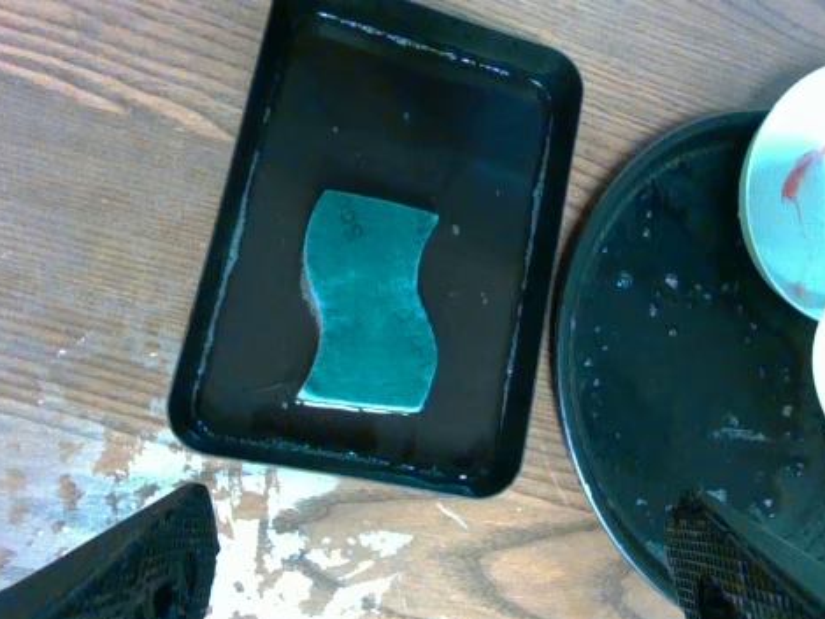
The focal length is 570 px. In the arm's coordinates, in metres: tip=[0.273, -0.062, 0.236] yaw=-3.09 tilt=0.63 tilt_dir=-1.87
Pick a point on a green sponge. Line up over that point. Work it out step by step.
Green sponge: at (365, 234)
Spot straight below the gripper: (338, 426)
Offset right in the picture ≈ 0.009 m
Offset up in the picture ≈ 0.106 m
Picture right, in the arm's axes = (cos(yaw), sin(yaw)) = (cos(-3.09), sin(-3.09)) = (-0.999, -0.052)
Picture up, in the arm's axes = (-sin(yaw), cos(yaw)) = (0.052, -0.999)
Move = offset right · picture right + offset up · picture up = 0.009 · (-0.999, -0.052) + 0.106 · (0.052, -0.999) = (-0.003, -0.106) m
New position = tip + move = (0.273, -0.062) + (-0.003, -0.106) = (0.270, -0.168) m
Distance to move = √((-0.003)² + (-0.106)²) = 0.106 m
Lined up already (within 0.02 m)? 0.106 ≥ 0.02, so no
